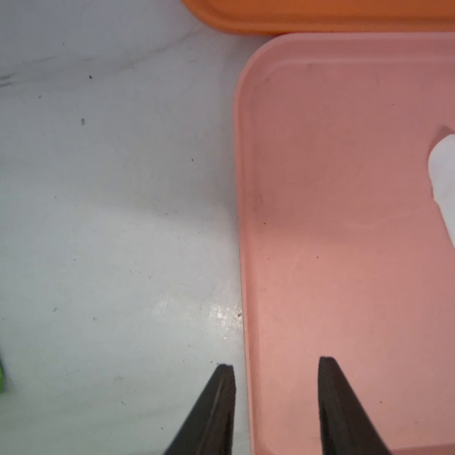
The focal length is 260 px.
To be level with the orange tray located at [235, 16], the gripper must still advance 99 mm.
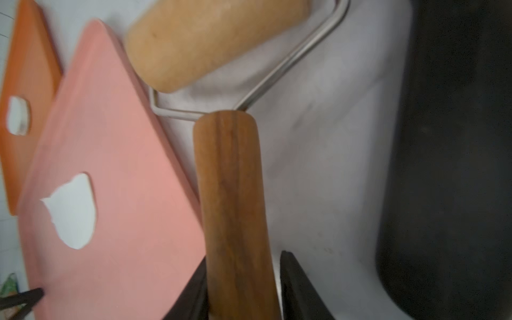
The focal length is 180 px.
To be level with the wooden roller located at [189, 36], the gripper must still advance 37 mm.
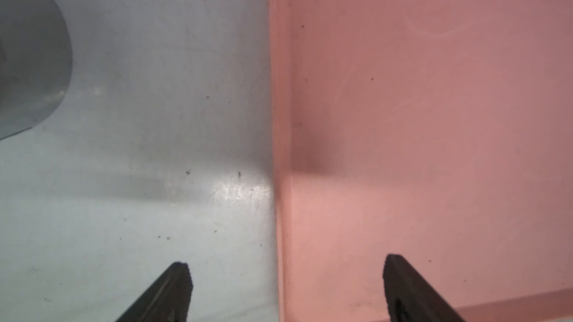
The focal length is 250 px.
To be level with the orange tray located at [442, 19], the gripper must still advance 55 mm.
